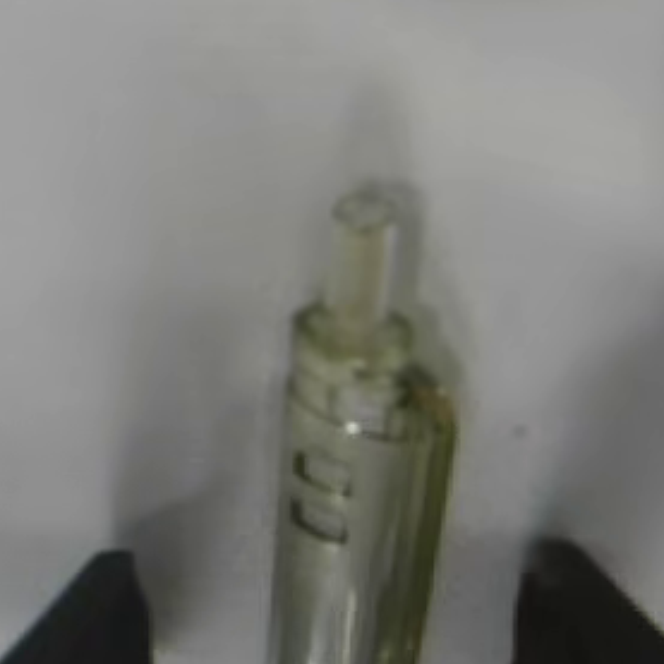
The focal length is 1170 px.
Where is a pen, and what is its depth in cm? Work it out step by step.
Location: (370, 427)
Edge pixels: (276, 568), (431, 580)
Apparent size = √((431 − 276)² + (580 − 568)²) = 155 px
Actual size ≈ 1.5 cm
Depth = focal length × actual size ÷ apparent size = 1170 × 1.5 ÷ 155 = 11.3 cm
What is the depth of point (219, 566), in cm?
12.1
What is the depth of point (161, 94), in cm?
10.1
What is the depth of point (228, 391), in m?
0.112
